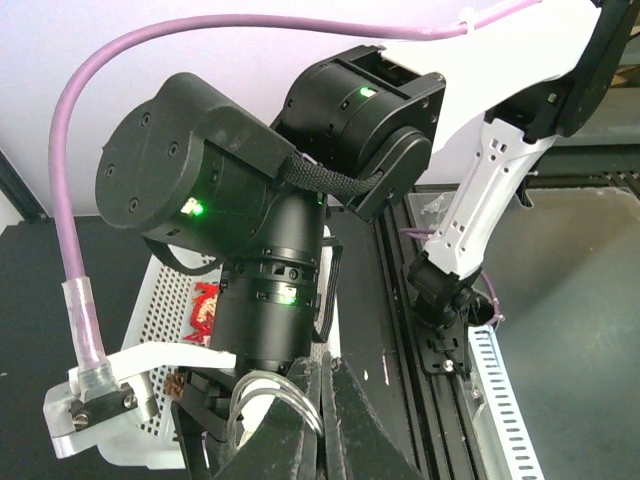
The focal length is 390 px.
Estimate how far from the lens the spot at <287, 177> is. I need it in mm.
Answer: approximately 187 millimetres
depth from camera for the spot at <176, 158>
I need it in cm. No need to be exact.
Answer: approximately 15 centimetres
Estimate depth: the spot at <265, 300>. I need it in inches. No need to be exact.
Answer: approximately 8 inches
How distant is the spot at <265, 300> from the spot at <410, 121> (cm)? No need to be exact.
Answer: approximately 12 centimetres
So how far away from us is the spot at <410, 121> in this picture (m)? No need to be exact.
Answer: approximately 0.20 metres
